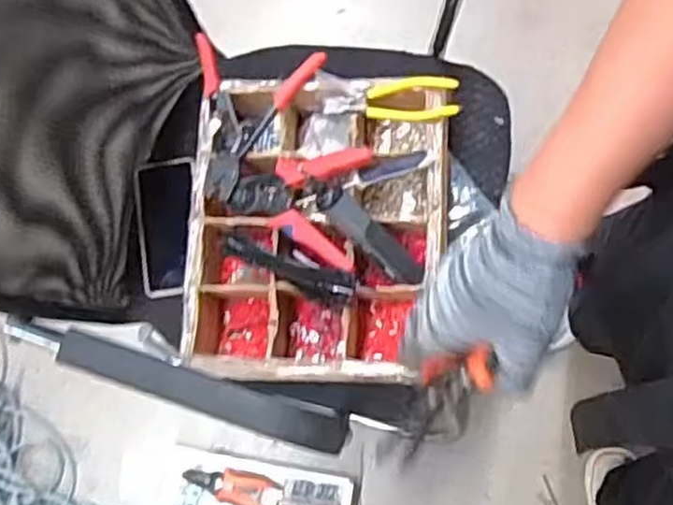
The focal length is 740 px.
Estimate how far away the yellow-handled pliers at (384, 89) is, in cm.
82.4
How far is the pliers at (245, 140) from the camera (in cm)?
84.3
